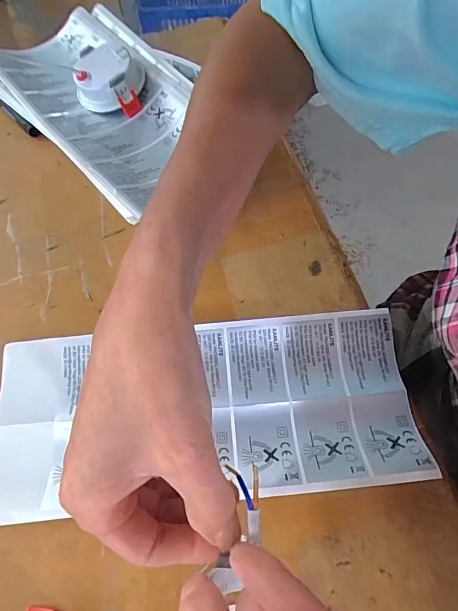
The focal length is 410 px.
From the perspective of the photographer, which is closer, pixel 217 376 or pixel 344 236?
pixel 217 376

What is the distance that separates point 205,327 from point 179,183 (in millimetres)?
146

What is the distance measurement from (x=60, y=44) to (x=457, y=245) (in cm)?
49.0

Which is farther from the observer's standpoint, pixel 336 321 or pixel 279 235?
pixel 279 235

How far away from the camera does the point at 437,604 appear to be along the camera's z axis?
23.9 centimetres

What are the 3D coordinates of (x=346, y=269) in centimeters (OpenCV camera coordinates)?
(10.1, -3.1, 34.8)

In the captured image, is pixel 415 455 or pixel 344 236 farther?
pixel 344 236

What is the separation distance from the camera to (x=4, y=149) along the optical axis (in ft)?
1.394

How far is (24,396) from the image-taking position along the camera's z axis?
0.296m

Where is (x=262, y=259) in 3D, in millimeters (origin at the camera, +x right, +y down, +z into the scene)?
(29, -40, 357)

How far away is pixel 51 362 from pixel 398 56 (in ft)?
0.983

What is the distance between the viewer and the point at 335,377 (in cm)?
30.2

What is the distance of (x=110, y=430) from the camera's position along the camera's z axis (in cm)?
14.8

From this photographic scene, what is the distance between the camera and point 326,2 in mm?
221

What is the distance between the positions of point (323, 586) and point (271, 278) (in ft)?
0.718

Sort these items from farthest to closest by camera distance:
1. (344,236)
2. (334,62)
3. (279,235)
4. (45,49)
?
(344,236) > (45,49) > (279,235) > (334,62)

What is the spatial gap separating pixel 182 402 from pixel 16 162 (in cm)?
38.1

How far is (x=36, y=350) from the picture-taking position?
311mm

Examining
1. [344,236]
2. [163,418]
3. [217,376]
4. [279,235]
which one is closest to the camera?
[163,418]

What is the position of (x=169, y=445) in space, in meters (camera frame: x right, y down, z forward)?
(-0.022, 0.051, 0.147)

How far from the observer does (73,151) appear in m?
0.371

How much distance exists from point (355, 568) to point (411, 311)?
28.8cm

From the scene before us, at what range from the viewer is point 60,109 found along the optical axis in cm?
41.2
